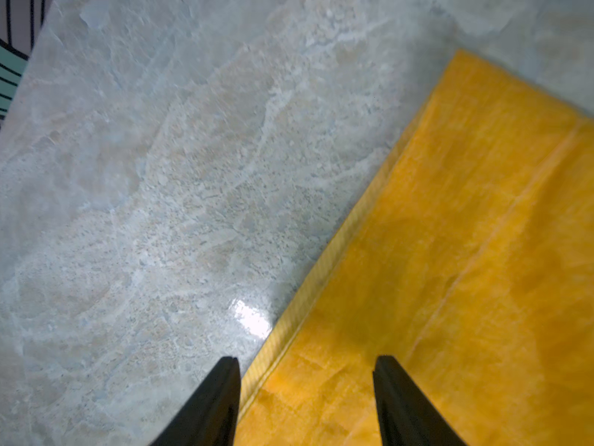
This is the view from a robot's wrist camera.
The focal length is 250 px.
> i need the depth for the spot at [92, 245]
0.141 metres or so.
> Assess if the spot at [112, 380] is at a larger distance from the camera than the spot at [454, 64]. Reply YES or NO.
YES
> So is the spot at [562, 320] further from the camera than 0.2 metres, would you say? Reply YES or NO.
NO
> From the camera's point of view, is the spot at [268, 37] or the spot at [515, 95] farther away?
It's the spot at [268, 37].
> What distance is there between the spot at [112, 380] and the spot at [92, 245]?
My estimate is 0.071 metres.
